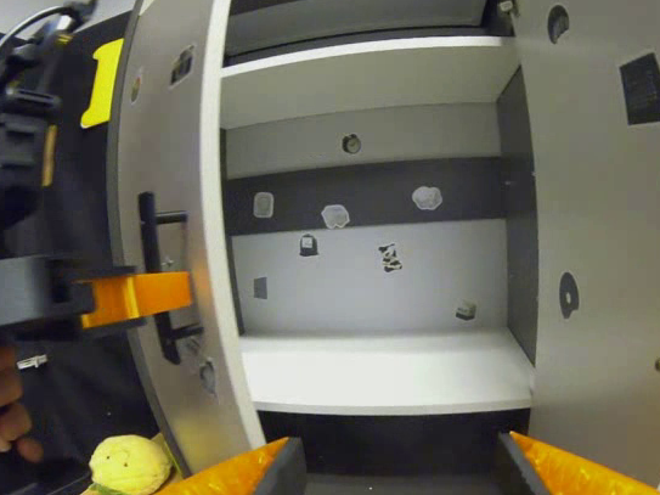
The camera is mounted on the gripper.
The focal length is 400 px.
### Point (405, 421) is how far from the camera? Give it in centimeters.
Maybe 63.8 cm.

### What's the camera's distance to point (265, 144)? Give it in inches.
Somewhere near 27.7 in.

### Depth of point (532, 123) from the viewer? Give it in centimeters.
Roughly 32.1 cm from the viewpoint.

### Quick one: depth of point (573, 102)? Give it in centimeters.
The camera is 22.0 cm from point (573, 102).

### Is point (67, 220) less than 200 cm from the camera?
yes

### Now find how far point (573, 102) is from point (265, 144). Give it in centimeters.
approx 57.3 cm

